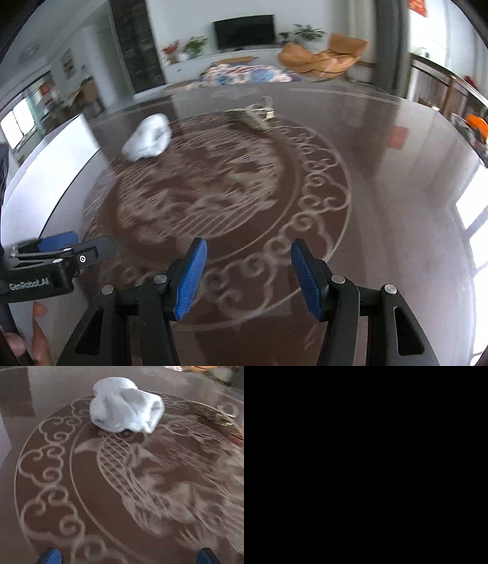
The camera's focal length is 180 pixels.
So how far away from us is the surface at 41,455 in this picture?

17 cm

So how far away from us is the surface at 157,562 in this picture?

12 cm

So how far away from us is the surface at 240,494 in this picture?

18 cm

